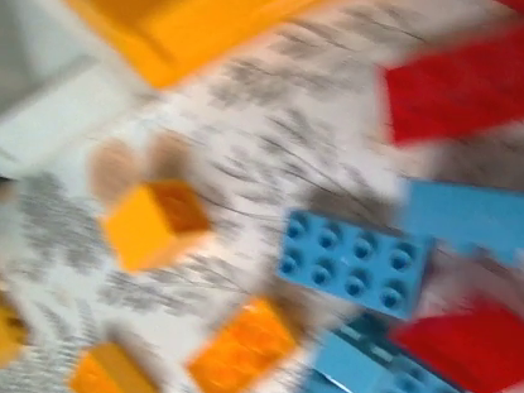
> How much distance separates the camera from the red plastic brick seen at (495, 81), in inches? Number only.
6.7
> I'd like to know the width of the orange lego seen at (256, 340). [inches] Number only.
1.1
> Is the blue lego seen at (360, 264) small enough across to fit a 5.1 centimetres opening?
Yes.
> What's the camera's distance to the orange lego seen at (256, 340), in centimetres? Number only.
23.1
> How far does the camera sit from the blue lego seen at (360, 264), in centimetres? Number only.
20.4
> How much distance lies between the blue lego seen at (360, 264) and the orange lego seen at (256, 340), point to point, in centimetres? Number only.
6.5
